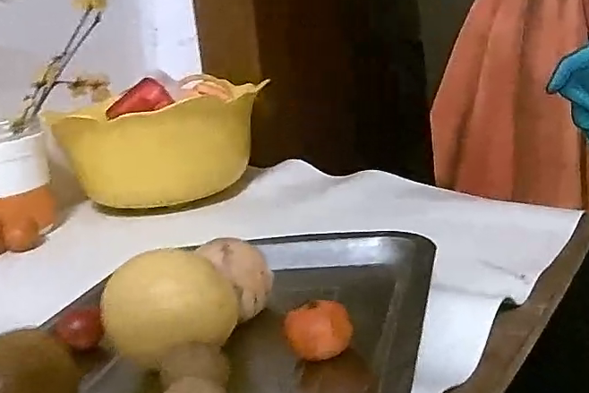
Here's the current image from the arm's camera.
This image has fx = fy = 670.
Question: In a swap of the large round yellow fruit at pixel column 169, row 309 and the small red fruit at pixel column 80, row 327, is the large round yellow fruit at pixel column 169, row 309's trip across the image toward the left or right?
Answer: left

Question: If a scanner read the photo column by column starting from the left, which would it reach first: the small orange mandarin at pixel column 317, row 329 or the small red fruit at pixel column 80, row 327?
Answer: the small red fruit

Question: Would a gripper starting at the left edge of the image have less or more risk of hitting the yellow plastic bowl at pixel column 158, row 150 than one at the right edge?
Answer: more

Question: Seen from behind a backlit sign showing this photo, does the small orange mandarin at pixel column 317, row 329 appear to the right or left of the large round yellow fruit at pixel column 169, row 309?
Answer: left

